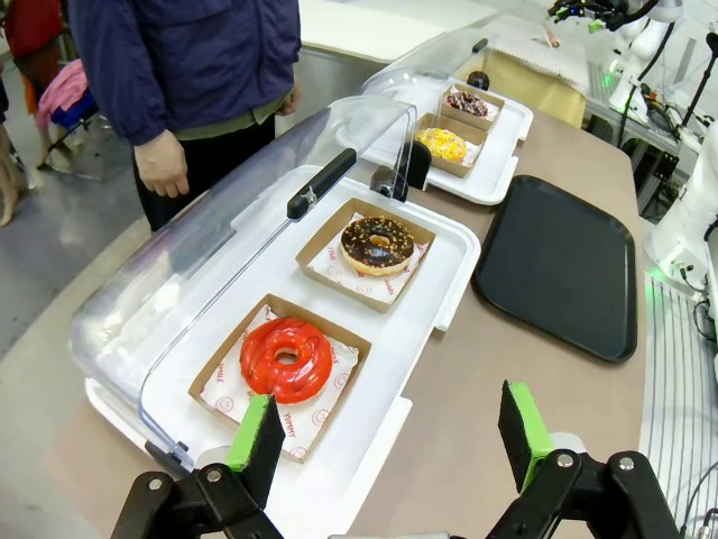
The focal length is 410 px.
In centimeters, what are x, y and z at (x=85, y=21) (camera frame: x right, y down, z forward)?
(-41.7, -38.7, 43.1)

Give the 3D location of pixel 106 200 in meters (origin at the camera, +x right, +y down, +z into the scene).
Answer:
(-1.282, -0.381, 1.766)

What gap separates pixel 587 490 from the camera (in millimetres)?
81

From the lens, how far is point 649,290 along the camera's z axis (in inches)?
28.74

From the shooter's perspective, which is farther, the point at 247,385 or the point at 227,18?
the point at 227,18

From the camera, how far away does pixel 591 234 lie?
2.071 feet

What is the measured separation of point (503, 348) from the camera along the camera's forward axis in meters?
0.47

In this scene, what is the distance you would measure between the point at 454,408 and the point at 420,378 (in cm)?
5.0

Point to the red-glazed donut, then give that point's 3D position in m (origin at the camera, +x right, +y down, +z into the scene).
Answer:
(286, 357), at (-0.072, 0.082, 0.397)

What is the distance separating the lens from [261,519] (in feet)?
0.25

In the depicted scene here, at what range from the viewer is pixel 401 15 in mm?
1440

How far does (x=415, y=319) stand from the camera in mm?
474

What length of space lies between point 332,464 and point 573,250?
49.3 centimetres

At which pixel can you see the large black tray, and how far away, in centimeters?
[563, 262], 57.5 centimeters

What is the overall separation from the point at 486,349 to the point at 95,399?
44.0cm

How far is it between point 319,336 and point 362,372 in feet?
0.20

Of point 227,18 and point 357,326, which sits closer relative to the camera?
point 357,326

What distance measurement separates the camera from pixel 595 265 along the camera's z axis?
580 mm

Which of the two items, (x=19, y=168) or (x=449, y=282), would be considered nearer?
(x=449, y=282)
